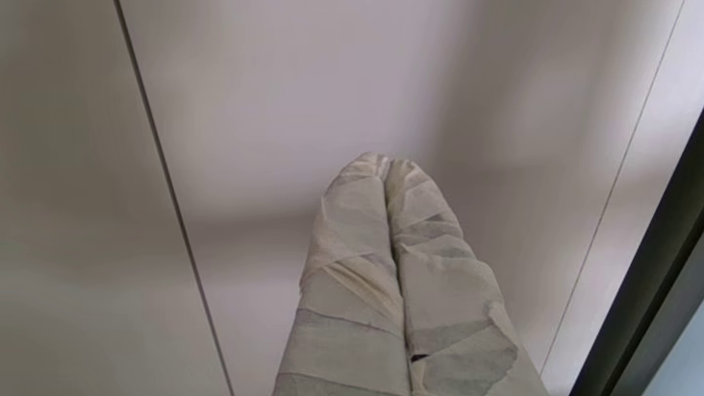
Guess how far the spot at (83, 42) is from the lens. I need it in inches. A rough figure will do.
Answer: 19 in.
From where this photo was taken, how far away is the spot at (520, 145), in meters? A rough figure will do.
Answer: The depth is 0.64 m.
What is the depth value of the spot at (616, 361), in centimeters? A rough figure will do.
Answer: The spot at (616, 361) sits about 97 cm away.
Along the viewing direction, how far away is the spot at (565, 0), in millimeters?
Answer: I'd say 535 mm.
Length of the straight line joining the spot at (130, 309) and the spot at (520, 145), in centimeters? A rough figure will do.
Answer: roughly 47 cm
